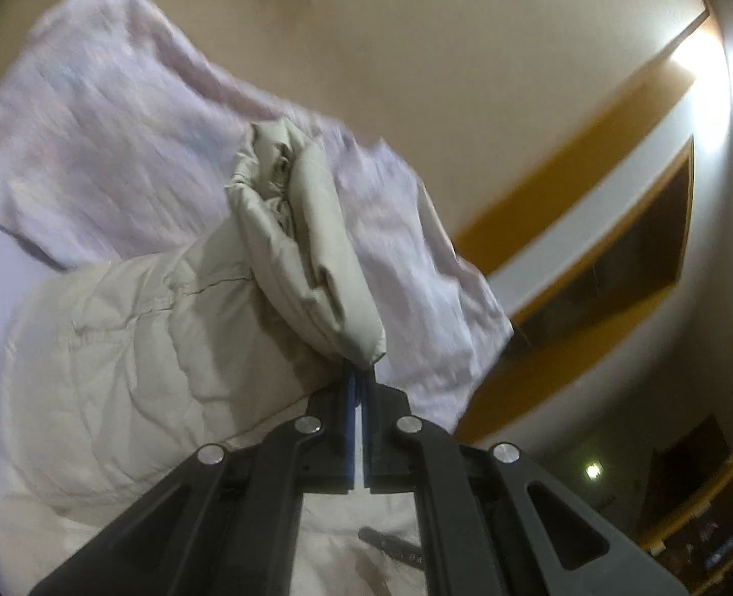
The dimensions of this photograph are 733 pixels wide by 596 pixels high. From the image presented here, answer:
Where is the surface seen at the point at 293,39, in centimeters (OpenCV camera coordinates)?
(-10.2, -36.7, 32.4)

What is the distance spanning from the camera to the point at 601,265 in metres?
1.36

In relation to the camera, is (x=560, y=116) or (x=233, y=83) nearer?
(x=233, y=83)

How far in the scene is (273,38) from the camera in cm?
31.1

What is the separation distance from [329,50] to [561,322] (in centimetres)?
179.2

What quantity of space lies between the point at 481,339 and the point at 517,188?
0.35 m

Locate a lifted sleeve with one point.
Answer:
[320, 239]

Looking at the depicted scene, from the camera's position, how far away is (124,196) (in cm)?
25.5

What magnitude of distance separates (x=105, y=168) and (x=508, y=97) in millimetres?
632

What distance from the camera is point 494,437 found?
1614 mm

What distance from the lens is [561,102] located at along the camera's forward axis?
44.9cm

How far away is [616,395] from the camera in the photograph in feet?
6.21

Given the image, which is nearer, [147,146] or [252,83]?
[147,146]

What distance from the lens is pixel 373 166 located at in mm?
455

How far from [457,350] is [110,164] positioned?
63.5cm

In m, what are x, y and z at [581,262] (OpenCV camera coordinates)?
(0.653, -0.100, 0.782)

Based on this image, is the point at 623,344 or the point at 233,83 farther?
the point at 623,344

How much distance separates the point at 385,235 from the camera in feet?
1.56
